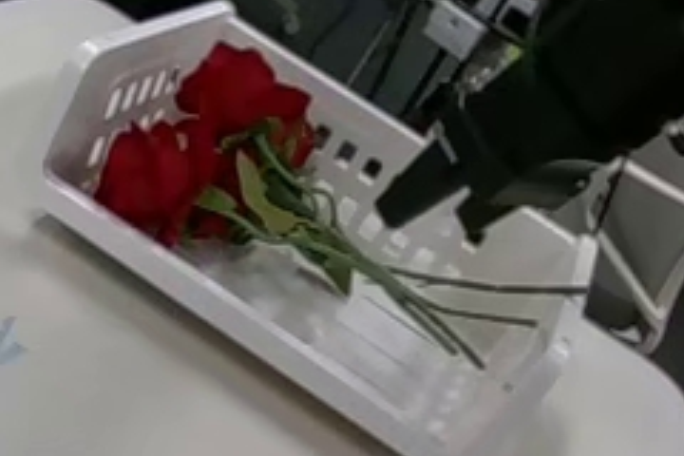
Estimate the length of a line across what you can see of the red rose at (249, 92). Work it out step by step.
Real span: about 6.4 cm
Endpoints: (214, 133), (270, 68)
Span in the image = sqrt((270 - 214)^2 + (133 - 68)^2) = 86 px
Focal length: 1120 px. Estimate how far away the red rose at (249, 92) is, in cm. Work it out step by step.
Depth = focal length * real span / span in the image = 1120 * 6.4 / 86 = 83.3 cm
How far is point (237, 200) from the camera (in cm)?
80.4
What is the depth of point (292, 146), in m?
0.849
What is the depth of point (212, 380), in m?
0.709
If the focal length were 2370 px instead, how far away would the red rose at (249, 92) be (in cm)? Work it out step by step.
Depth = focal length * real span / span in the image = 2370 * 6.4 / 86 = 176.4 cm
